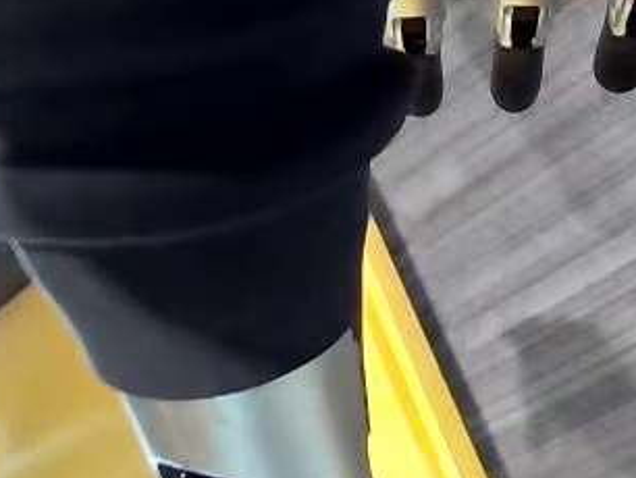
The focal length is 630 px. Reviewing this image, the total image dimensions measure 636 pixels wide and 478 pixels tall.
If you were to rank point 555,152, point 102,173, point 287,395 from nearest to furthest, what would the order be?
point 102,173 → point 287,395 → point 555,152

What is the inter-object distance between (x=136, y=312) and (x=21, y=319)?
0.641 m

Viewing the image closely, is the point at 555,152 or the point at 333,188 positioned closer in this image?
the point at 333,188

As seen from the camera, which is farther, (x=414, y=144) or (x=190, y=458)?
(x=414, y=144)

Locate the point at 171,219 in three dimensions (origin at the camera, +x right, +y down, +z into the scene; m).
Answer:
(-0.014, -0.002, 0.065)

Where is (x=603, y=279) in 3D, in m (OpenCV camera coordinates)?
(0.277, 0.039, 0.577)

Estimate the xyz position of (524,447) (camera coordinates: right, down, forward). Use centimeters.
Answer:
(20.1, 20.4, 59.0)

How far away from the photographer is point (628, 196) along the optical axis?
22.79 inches

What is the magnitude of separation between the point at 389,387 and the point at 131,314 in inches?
15.75

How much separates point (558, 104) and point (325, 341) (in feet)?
2.040

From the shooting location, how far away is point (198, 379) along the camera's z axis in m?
0.083

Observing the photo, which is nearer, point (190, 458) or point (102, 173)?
point (102, 173)

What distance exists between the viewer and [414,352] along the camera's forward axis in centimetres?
48.0

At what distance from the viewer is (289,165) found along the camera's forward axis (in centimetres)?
6.4

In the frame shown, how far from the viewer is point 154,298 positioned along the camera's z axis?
0.238 feet

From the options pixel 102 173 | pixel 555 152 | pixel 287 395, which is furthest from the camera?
pixel 555 152

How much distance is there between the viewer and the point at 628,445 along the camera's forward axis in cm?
53.8

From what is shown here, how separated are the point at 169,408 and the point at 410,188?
0.643 m

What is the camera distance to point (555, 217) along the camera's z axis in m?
0.614

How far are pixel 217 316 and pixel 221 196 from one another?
18mm

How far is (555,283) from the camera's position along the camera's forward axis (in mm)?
602

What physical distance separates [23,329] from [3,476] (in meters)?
0.135

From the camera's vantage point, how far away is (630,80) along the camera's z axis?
6.77 inches
